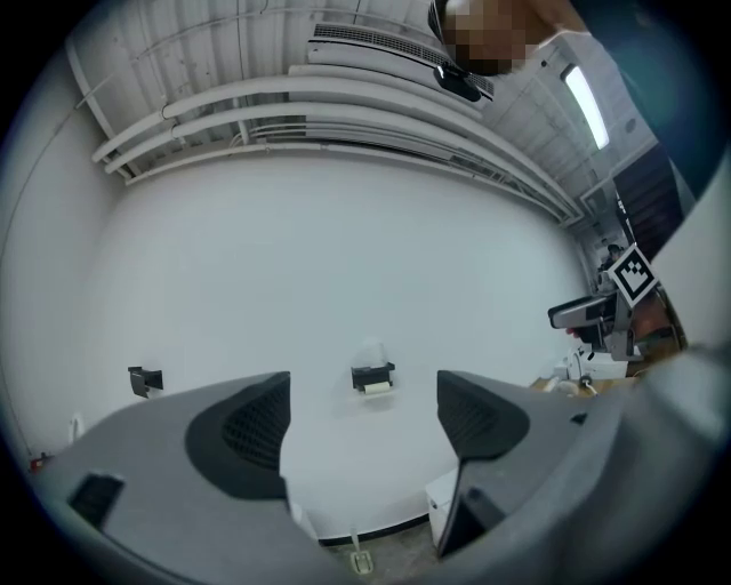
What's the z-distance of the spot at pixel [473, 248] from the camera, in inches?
approximately 41.9 inches
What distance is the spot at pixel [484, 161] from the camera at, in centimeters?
approximately 115.5 centimeters
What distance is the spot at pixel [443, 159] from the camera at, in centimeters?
approximately 119.5 centimeters
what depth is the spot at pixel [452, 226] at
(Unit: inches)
approximately 42.1 inches
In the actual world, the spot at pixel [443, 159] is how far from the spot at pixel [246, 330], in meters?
approximately 1.860 meters
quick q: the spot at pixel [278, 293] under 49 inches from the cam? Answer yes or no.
yes
